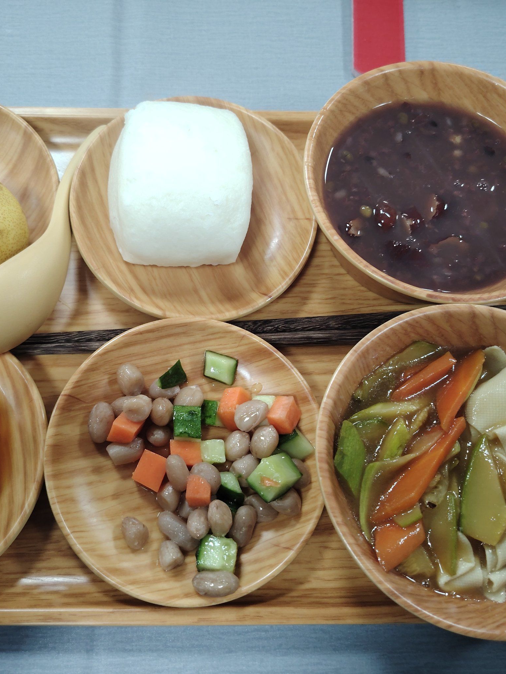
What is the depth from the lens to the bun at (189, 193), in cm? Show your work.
Edge pixels: (178, 101), (178, 266)
Actual size across the view ≈ 8.4 cm
Size in pixels = 266 - 101 = 165 px
Focal length ≈ 620 px
Distance = focal length * actual size / size in pixels = 620 * 8.4 / 165 = 31.6 cm
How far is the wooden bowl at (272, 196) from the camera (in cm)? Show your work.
Edge pixels: (69, 214), (313, 214)
Actual size across the view ≈ 13.0 cm
Size in pixels = 313 - 69 = 244 px
Distance = focal length * actual size / size in pixels = 620 * 13.0 / 244 = 33.0 cm
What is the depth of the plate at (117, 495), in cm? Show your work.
Edge pixels: (183, 317), (183, 606)
Actual size across the view ≈ 13.6 cm
Size in pixels = 606 - 317 = 289 px
Distance = focal length * actual size / size in pixels = 620 * 13.6 / 289 = 29.2 cm
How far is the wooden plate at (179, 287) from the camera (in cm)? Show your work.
Edge pixels: (69, 211), (312, 211)
Actual size across the view ≈ 12.9 cm
Size in pixels = 312 - 69 = 243 px
Distance = focal length * actual size / size in pixels = 620 * 12.9 / 243 = 32.9 cm
